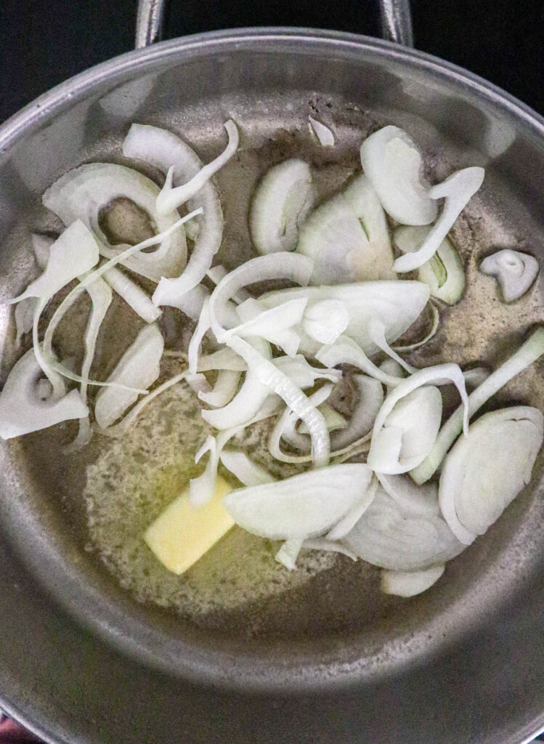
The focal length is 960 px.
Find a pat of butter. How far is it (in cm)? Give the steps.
Location: (188, 529)
Opposite edges: (157, 557), (232, 490)
Size in pixels = √((232 − 157)² + (557 − 490)²) = 101 px
True size ≈ 4.6 cm
Distance = focal length × true size / size in pixels = 960 × 4.6 / 101 = 43.7 cm
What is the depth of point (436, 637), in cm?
47.1
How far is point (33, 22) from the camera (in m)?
0.442
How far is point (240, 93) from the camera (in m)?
0.440
